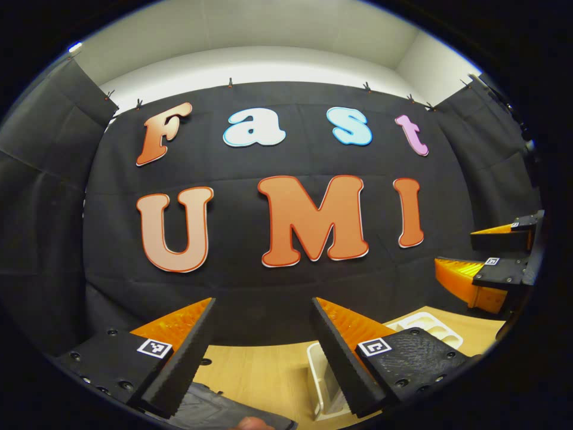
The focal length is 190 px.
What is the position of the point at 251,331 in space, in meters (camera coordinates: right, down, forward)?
(-0.115, 0.496, 0.585)

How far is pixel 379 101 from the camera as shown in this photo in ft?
2.62

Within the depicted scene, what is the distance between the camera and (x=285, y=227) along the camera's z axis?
61.8 centimetres

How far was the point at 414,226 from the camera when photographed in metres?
0.69

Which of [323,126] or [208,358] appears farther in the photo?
[323,126]

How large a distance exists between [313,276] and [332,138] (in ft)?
1.95

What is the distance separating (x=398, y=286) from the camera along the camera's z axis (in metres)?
0.67

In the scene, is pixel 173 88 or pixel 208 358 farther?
pixel 173 88

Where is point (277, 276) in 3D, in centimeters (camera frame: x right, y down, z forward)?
(-2.7, 23.8, 61.7)

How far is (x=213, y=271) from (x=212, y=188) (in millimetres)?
324

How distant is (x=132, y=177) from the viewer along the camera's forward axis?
587 millimetres

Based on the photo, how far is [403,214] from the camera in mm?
686

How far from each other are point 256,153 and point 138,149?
540mm

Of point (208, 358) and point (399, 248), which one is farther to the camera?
point (399, 248)

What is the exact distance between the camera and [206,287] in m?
0.57

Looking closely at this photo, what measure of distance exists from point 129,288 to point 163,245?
300 mm

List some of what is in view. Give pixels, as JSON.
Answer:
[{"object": "wooden table", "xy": [261, 373]}, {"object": "dark schoolbag", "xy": [223, 411]}, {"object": "white bookshelf", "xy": [320, 381]}]

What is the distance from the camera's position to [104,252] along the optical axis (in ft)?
1.69
